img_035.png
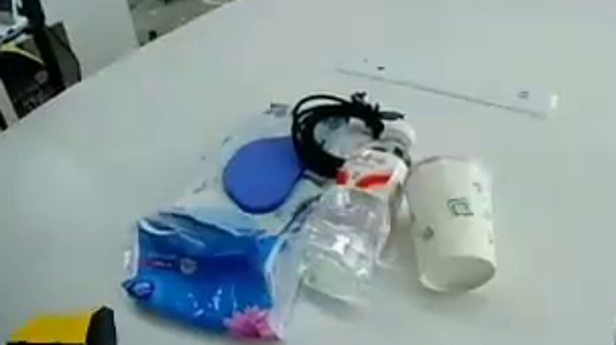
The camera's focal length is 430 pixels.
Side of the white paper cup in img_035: right.
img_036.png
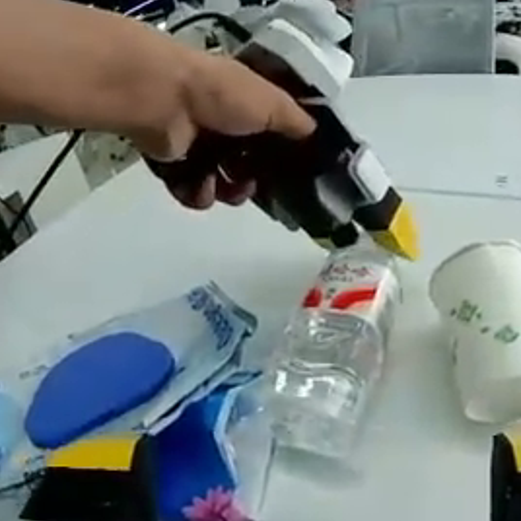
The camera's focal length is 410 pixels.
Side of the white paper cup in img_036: right.
